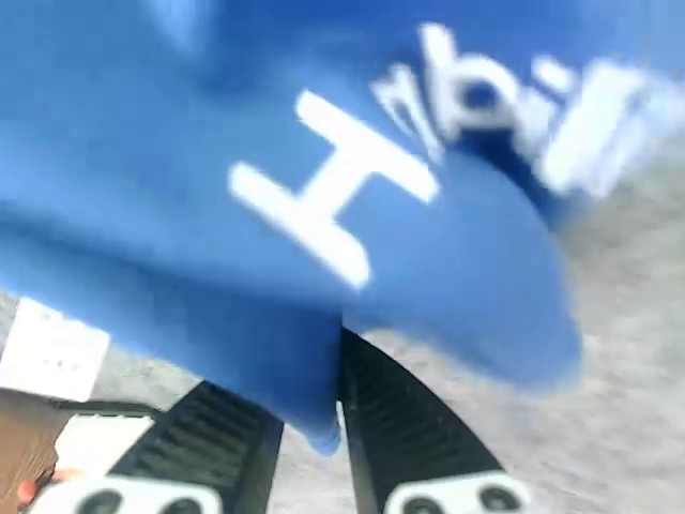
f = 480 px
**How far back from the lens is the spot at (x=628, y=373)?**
0.167 m

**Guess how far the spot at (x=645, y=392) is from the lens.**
0.172 m

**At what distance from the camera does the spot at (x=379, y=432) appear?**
0.093 m

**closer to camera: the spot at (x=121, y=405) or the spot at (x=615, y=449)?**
the spot at (x=615, y=449)

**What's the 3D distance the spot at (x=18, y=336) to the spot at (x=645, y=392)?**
0.257 m

